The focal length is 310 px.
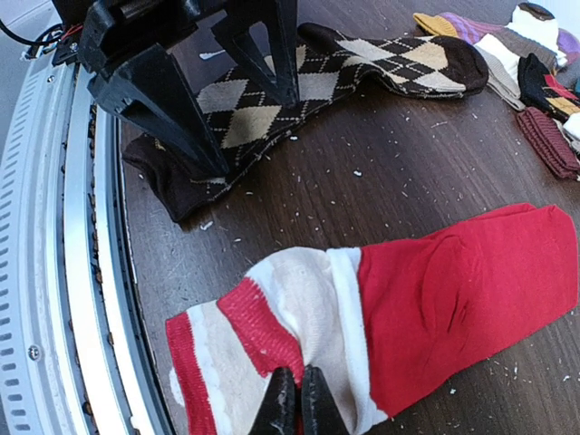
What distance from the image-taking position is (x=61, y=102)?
0.23 m

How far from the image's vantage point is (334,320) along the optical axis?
0.326 feet

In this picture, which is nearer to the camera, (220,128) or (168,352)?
(168,352)

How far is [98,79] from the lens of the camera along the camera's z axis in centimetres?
11.1

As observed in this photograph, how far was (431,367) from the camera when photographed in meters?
0.12

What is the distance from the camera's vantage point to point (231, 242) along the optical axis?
178 mm

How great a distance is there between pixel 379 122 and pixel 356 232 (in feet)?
0.30

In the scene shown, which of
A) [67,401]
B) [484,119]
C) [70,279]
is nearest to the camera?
[67,401]

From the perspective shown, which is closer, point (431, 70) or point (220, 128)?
point (220, 128)

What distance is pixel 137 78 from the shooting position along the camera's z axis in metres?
0.10

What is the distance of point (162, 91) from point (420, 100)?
0.20 meters

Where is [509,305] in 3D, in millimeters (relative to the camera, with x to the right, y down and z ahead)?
(128, 54, 147)

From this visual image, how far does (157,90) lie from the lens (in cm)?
10.6

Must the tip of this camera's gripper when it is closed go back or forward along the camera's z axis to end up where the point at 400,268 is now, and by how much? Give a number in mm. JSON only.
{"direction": "forward", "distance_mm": 40}

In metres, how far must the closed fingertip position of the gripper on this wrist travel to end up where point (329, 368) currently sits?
0.01

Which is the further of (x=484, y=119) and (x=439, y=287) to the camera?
(x=484, y=119)

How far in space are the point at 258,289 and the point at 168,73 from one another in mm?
89

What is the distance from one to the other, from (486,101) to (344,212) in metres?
0.19

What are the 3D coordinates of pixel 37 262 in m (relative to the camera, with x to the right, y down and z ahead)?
(-0.182, 0.033, 0.164)

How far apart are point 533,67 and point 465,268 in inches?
10.24

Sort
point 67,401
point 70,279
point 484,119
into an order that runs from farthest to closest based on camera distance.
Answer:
1. point 484,119
2. point 70,279
3. point 67,401

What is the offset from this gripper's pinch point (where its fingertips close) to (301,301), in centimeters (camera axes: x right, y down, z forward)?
(0.1, -2.7, 0.4)

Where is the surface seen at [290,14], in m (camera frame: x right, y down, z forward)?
(-0.002, -0.110, 0.144)

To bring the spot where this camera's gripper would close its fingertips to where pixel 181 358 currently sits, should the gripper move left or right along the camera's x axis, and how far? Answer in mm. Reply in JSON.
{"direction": "left", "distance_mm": 60}

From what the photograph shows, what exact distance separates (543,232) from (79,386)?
12.66 inches

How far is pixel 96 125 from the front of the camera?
216 mm

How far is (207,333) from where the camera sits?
0.477 ft
